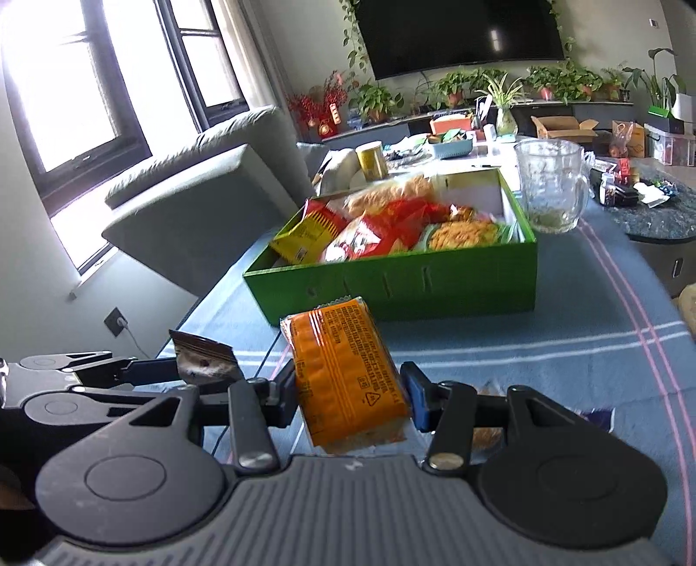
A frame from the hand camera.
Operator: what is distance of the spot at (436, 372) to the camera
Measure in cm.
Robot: ~23.6 cm.
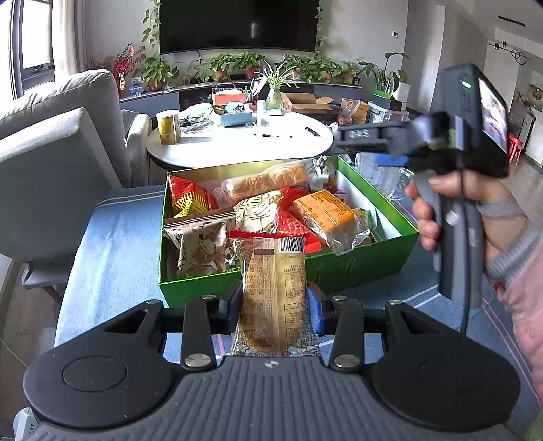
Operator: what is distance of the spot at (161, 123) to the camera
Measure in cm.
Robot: ~79.4 cm.
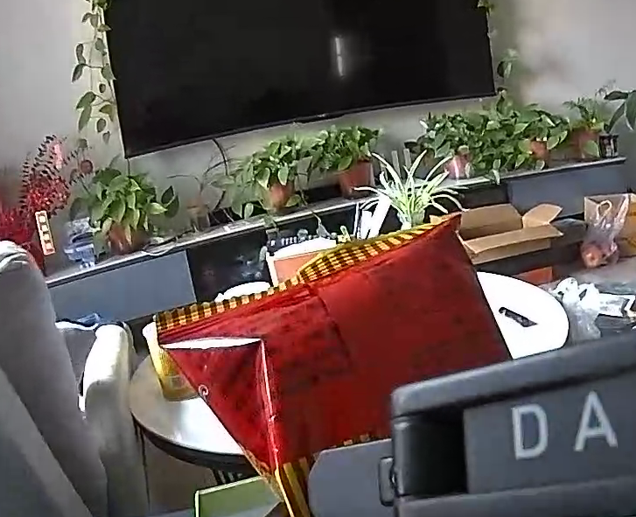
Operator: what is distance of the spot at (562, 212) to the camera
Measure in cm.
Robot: ~271.5 cm.
